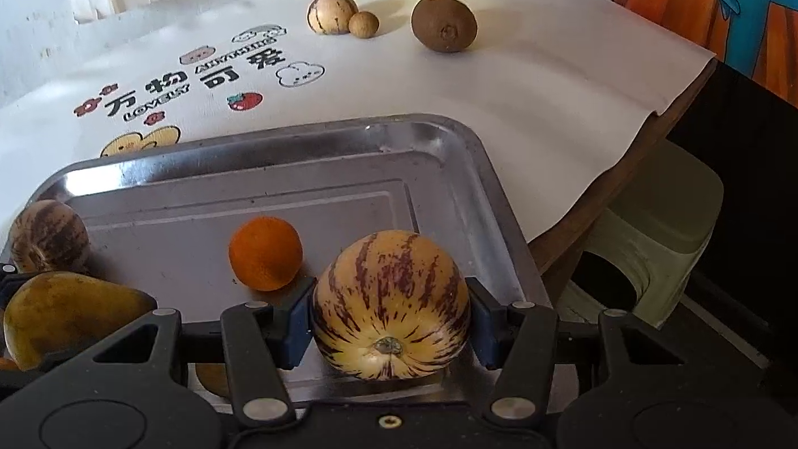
Question: Trimming the picture strip by strip from its top, does the cream purple-striped pepino melon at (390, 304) survive longer than the small brown fruit at (443, 23)?
A. yes B. no
Answer: A

Question: Scanning the photo from top to bottom, do you reach the small brown fruit at (443, 23) after the cream purple-striped pepino melon?
A. no B. yes
Answer: A

